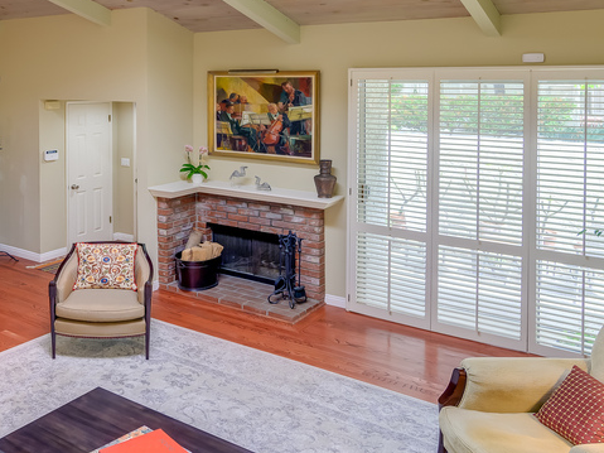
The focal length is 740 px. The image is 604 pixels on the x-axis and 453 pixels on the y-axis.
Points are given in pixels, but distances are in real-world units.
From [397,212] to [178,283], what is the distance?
2289mm

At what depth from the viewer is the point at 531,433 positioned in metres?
3.66

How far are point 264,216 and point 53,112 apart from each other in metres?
2.69

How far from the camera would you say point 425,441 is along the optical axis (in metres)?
4.39

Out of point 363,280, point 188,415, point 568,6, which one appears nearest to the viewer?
point 188,415

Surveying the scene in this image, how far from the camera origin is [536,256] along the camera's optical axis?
5.90 metres

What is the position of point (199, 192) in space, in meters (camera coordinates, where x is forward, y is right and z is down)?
(7.50, -1.05, -0.34)

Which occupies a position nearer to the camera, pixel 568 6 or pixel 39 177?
pixel 568 6

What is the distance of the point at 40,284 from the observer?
23.4 ft

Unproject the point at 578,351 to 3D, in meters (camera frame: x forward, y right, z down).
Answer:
(5.76, 1.96, 0.93)

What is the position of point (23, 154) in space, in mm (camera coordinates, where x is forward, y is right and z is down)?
(7883, -3064, -806)

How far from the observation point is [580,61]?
5.74m

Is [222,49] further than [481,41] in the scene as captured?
Yes

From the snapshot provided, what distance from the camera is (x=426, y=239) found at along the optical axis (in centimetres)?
638

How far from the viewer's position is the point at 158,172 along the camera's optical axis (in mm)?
7247

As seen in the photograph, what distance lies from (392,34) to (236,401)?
3391mm

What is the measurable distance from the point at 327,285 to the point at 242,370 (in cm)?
198

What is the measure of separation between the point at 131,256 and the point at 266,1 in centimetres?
237

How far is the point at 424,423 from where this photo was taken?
4.62 meters

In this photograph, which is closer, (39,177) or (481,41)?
(481,41)

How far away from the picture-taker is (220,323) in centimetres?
633

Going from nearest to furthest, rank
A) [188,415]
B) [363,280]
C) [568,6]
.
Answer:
[188,415] < [568,6] < [363,280]

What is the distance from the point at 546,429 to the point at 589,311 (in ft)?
7.28
